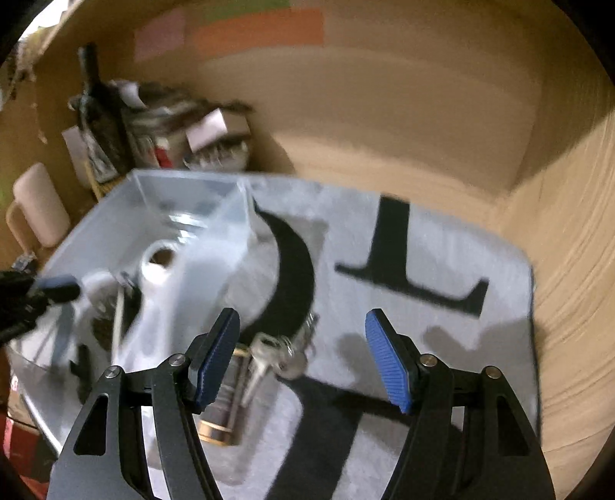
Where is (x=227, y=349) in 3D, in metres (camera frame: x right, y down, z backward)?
(-0.031, 0.039, -0.090)

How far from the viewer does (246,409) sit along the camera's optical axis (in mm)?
140

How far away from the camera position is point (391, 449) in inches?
4.55

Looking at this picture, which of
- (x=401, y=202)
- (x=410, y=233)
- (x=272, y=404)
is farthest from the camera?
(x=401, y=202)

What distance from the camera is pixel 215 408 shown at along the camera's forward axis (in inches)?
5.17

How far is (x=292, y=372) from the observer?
161 mm

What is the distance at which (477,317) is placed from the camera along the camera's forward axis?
0.184 metres

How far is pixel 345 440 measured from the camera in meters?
0.124

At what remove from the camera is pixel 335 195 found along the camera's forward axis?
307mm

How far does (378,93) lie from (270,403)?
1.187 feet

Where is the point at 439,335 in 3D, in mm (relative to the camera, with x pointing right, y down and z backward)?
(124, 72, -177)

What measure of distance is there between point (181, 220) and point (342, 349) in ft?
0.744

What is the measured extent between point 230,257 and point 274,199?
0.347ft

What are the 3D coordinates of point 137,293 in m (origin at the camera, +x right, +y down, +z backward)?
(-0.147, 0.034, -0.176)

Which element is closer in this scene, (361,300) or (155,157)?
(361,300)

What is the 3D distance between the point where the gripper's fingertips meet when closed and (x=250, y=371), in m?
0.067

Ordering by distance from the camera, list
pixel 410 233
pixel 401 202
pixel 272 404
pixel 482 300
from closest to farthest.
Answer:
pixel 272 404
pixel 482 300
pixel 410 233
pixel 401 202

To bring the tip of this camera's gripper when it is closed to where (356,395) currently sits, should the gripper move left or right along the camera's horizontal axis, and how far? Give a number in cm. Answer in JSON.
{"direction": "right", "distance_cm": 4.0}

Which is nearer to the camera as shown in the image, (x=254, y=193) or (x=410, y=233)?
(x=410, y=233)

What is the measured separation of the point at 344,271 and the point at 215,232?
4.89 inches

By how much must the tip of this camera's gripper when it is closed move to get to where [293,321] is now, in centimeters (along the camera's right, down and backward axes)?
(-0.7, 1.9, -6.2)

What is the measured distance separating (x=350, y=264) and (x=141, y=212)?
261mm

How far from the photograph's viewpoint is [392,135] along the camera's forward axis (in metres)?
0.288

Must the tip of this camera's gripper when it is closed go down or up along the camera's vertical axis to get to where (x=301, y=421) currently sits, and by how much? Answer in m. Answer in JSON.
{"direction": "down", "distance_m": 0.079}

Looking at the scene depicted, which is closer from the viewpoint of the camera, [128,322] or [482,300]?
[128,322]

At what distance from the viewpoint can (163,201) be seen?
0.246m

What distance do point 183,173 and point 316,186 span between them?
0.181 m
